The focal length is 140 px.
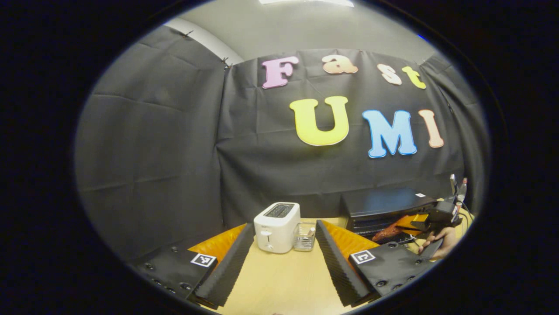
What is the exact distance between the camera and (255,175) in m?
0.842

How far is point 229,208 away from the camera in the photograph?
849mm

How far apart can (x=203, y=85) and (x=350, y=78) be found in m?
1.067

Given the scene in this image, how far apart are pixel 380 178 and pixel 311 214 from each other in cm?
48.2

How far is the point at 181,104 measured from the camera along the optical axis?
62.0 cm

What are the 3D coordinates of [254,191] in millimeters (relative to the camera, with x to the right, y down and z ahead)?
(-159, 224, 850)

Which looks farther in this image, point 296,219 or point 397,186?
point 397,186

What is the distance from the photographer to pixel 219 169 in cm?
83.5

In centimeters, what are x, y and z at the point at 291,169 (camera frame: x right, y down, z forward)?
(6.6, 6.2, 79.9)

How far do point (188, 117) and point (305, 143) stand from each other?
72.4cm

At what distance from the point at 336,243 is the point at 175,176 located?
72.9 cm

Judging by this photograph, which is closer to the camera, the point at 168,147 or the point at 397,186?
the point at 168,147

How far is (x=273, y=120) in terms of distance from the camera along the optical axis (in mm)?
855

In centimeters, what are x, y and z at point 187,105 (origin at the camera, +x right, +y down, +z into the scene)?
(-57.1, -38.1, 66.2)

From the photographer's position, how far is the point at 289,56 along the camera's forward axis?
907 mm

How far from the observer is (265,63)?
945 mm

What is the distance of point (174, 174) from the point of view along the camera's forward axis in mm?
545

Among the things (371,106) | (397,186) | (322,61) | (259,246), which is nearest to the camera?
(259,246)

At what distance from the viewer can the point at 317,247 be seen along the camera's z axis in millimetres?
458

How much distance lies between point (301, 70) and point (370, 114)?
2.054 feet

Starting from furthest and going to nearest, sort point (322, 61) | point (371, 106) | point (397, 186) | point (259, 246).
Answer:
point (322, 61), point (371, 106), point (397, 186), point (259, 246)

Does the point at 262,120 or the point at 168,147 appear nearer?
the point at 168,147

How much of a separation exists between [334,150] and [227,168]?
668mm
